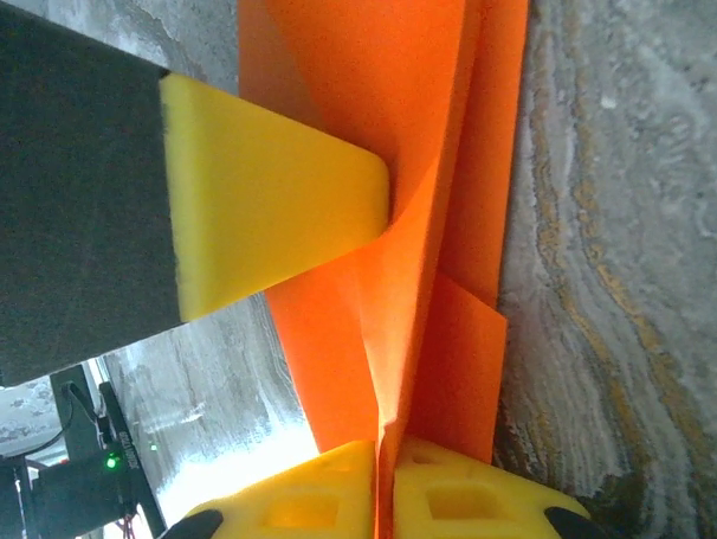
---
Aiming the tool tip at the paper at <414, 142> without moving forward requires 0.5 centimetres right and 6.0 centimetres up.
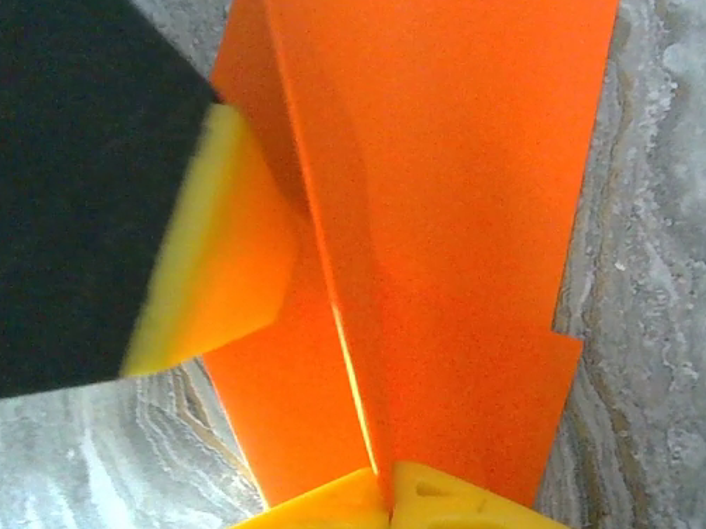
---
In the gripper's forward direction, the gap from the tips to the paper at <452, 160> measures 4.6 centimetres.
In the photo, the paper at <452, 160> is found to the right of the gripper.
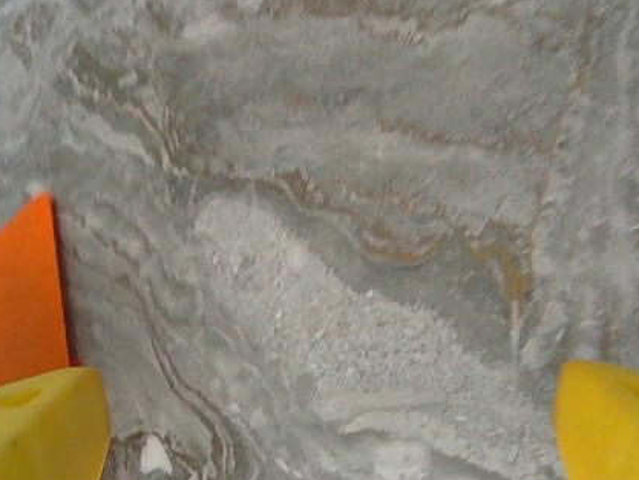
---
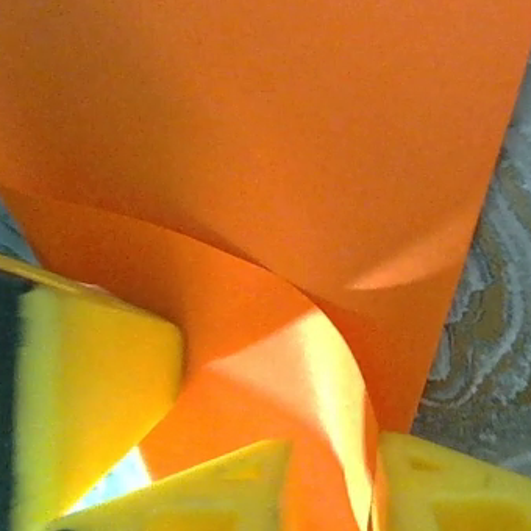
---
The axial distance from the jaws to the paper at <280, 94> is 3.0 centimetres.
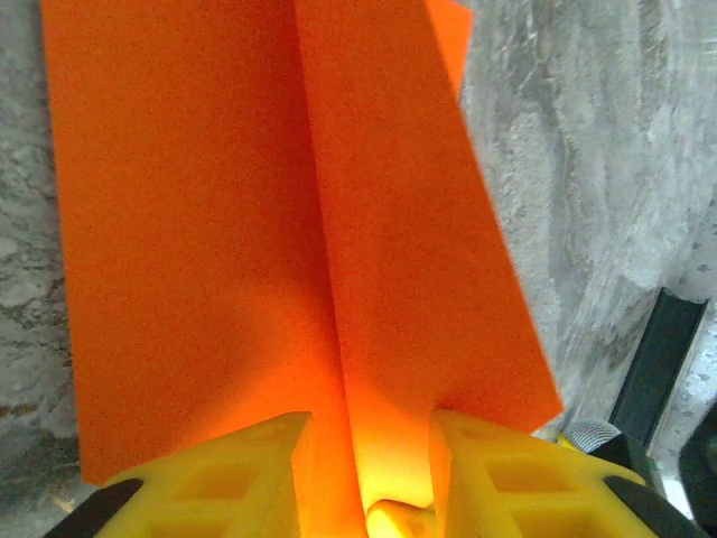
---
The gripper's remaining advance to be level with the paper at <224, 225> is 1.3 centimetres.
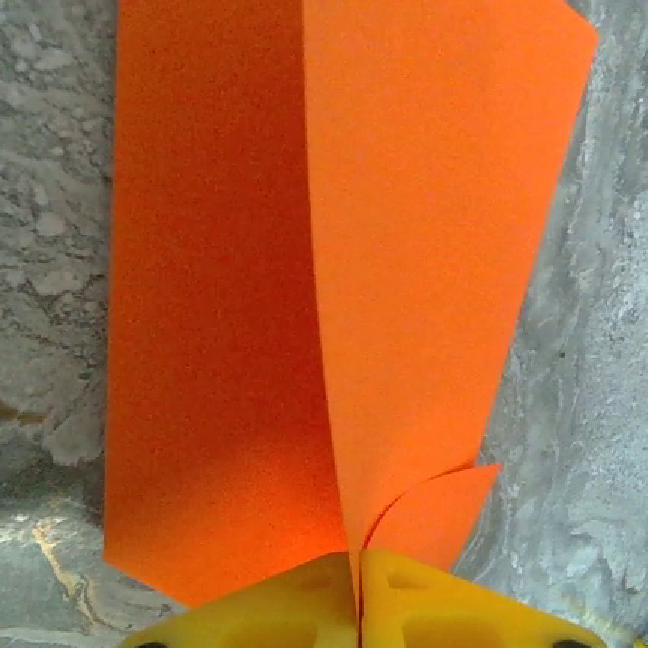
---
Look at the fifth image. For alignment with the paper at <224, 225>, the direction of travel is left.
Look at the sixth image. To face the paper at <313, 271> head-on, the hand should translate 0.7 centimetres left and 4.3 centimetres up.
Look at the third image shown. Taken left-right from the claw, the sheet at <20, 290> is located 18.9 centimetres left.
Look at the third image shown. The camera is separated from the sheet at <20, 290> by 36.9 centimetres.
